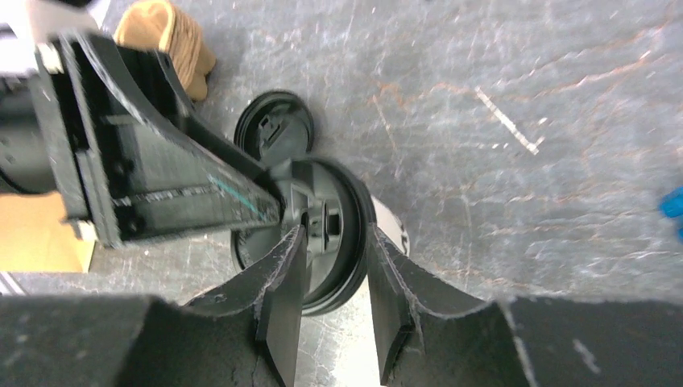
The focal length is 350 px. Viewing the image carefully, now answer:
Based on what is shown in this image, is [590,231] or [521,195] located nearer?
[590,231]

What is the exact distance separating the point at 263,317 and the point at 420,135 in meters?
0.245

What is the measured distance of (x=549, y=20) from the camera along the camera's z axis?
25.7cm

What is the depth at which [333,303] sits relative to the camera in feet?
0.553

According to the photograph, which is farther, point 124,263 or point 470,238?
point 124,263

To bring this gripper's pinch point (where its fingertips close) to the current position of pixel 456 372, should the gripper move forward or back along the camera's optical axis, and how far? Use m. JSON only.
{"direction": "back", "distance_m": 0.101}

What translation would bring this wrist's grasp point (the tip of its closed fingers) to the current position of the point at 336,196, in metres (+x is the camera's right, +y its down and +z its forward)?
(0.000, -0.016, 0.021)

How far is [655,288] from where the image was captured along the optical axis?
19.8 cm

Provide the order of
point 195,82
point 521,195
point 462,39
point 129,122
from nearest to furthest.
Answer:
point 129,122 → point 521,195 → point 462,39 → point 195,82

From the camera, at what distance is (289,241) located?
0.125 meters

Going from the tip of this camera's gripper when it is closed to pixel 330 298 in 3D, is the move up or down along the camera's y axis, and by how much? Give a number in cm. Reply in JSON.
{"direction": "down", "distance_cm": 3.2}

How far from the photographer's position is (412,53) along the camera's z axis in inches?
12.11

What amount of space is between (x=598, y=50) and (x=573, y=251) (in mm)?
139

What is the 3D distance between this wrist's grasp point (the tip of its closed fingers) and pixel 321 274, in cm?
2.6

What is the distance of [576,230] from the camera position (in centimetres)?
22.2

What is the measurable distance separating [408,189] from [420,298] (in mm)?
213

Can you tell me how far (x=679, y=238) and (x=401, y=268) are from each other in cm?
20.2

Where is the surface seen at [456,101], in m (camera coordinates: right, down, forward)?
(0.094, -0.075, 0.279)

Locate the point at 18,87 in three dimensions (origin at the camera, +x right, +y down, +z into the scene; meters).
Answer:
(-0.162, -0.054, 0.174)

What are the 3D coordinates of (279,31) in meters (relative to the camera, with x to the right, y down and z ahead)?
(-0.070, -0.189, 0.400)

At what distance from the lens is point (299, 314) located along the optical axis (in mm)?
122

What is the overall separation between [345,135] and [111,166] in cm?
20.0

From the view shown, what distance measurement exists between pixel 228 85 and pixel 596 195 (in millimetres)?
386

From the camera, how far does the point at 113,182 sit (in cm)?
16.5

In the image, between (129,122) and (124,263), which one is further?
(124,263)

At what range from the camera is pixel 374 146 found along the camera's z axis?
1.005 ft

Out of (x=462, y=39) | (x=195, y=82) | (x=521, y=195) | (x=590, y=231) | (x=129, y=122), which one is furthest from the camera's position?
(x=195, y=82)
